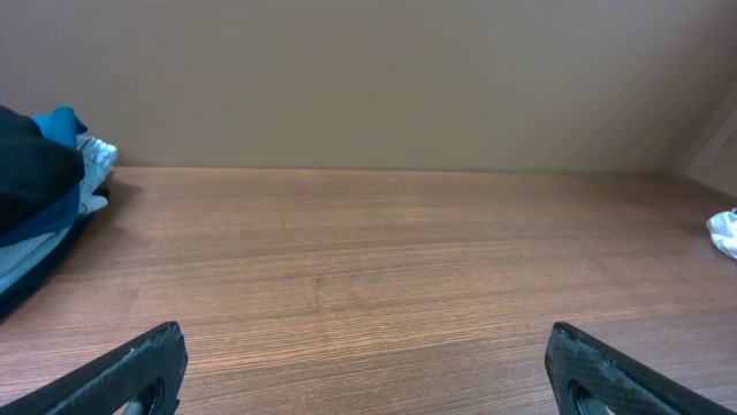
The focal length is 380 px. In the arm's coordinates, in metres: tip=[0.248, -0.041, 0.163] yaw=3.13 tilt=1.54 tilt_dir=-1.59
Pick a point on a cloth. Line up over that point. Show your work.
Cloth: pixel (42, 166)
Spot straight below the gripper: below the image
Error right in the image ≈ -0.277 m
Error up in the image ≈ 0.233 m
Image right, in the arm's axes = (cos(yaw), sin(yaw)) = (cos(3.13), sin(3.13)) = (-1.000, 0.012)
Image up, in the arm's axes = (-sin(yaw), cos(yaw)) = (-0.012, -1.000)
Move = error right × image right + error up × image up = -0.277 × (-1.000, 0.012) + 0.233 × (-0.012, -1.000) = (0.274, -0.236) m
Goal = tip + move = (0.248, -0.041) + (0.274, -0.236) = (0.522, -0.277) m
Distance to move = √(0.274² + (-0.236)²) = 0.362 m
Lined up already (within 0.02 m)? 0.362 ≥ 0.02, so no
